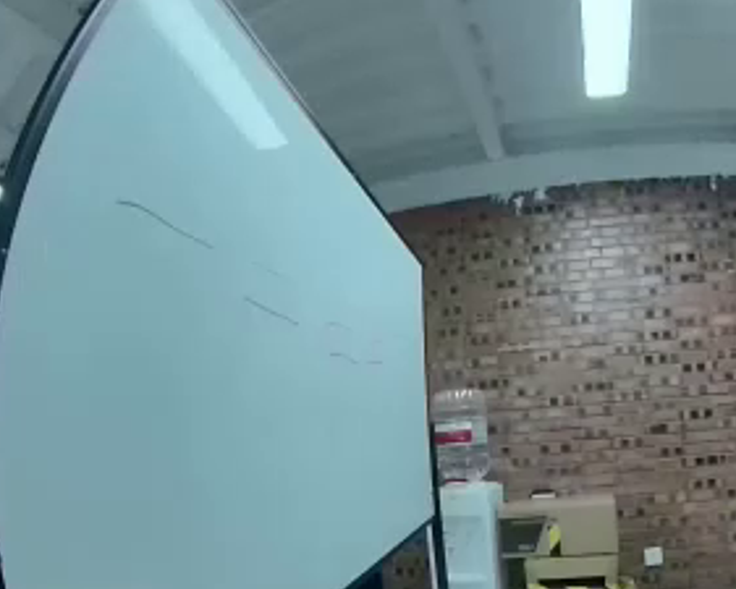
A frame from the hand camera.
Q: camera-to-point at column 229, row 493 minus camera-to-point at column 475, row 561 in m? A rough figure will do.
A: -0.9
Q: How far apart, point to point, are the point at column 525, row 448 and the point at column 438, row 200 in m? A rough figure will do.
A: 1.5
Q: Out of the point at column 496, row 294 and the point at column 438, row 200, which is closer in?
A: point at column 496, row 294
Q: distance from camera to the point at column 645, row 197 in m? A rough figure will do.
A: 1.9
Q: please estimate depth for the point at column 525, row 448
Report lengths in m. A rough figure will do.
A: 1.8
